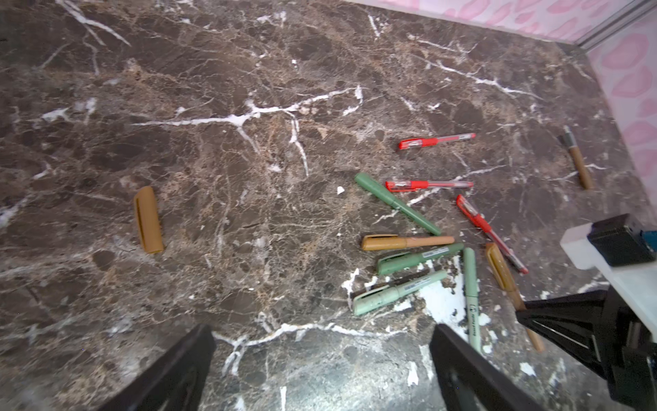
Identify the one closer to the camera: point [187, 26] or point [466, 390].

Point [466, 390].

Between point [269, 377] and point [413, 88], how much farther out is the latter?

About 5.7 inches.

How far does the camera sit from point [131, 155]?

About 8.9 inches.

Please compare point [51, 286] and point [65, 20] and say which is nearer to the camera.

Point [51, 286].

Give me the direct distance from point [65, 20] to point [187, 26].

About 4.4 inches.

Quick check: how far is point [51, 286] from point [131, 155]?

About 4.7 inches.

